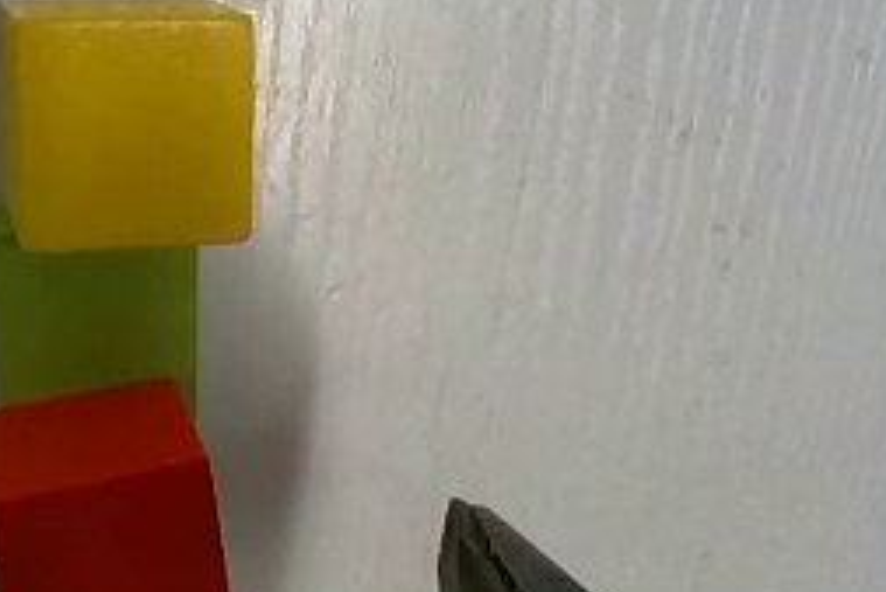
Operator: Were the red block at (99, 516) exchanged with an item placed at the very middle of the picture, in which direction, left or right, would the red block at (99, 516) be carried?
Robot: right
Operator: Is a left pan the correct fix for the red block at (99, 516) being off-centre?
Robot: yes
